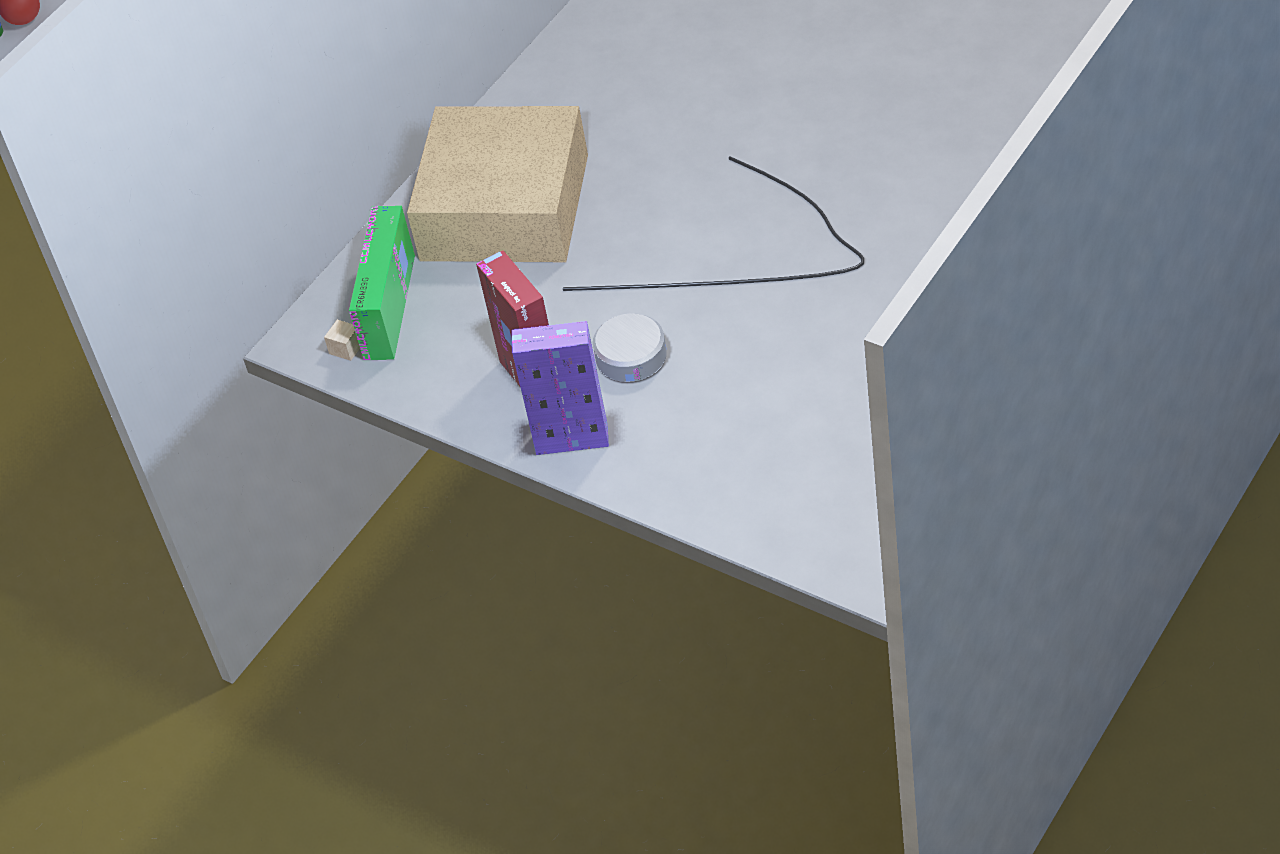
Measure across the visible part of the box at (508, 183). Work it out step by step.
Physical span: about 20.7 cm
Edges: (415, 183), (581, 183)
Span in pixels = 581 - 415 = 166 px
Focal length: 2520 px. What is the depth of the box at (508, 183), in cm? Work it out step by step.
Depth = focal length * physical span / span in pixels = 2520 * 20.7 / 166 = 314.2 cm
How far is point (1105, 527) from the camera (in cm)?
321.1
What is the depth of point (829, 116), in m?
3.224
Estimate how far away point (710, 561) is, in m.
2.797
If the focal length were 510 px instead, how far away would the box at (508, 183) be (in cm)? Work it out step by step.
Depth = focal length * physical span / span in pixels = 510 * 20.7 / 166 = 63.6 cm
